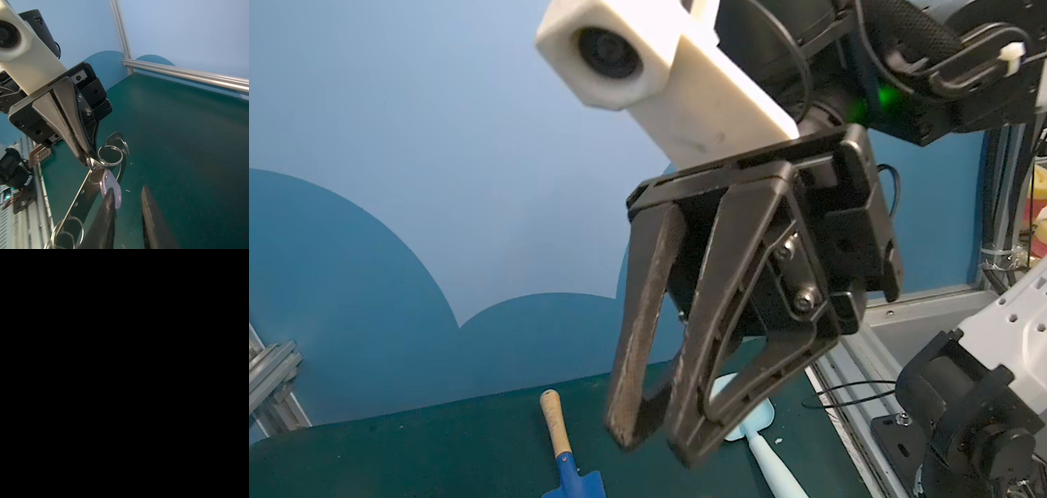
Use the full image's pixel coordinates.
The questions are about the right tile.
Q1. Please report the distance between the lens and the spot at pixel x=1017, y=343. (in millimeters)
A1. 313 mm

Q2. How much farther into the scene does the spot at pixel x=522, y=205 lie than the pale blue spatula at x=775, y=475? (in millimeters)
A2. 156 mm

Q3. What's the camera's distance to the spot at pixel x=788, y=461? (in millimeters)
A3. 457 mm

Q4. Could you estimate how far the spot at pixel x=608, y=222 is from the camera? (in millimeters)
A4. 593 mm

Q5. How far does the spot at pixel x=336, y=143 lie from the point of view of this shot? (in millimeters)
A5. 539 mm

Q6. Tell me how far into the scene the spot at pixel x=571, y=139 sits, measured from the camera. (in millimeters)
A6. 555 mm

